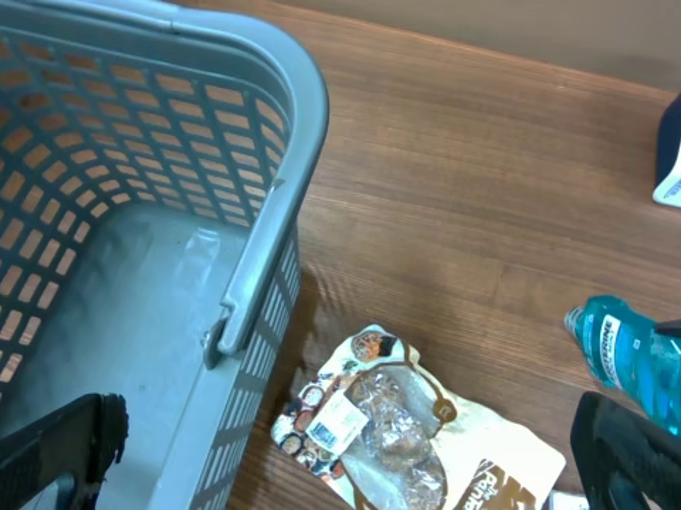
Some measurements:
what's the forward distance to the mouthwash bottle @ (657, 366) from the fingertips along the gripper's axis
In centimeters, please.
15.6 centimeters.
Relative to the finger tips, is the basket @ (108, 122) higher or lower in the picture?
Higher.
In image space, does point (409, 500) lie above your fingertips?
No.
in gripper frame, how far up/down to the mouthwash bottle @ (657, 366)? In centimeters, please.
Down: 11.5 centimeters.
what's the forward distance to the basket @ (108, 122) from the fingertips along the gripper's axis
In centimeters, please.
30.7 centimeters.
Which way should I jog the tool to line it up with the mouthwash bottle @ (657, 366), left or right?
Right.
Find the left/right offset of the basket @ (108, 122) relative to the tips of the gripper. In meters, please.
Left: 0.190 meters.
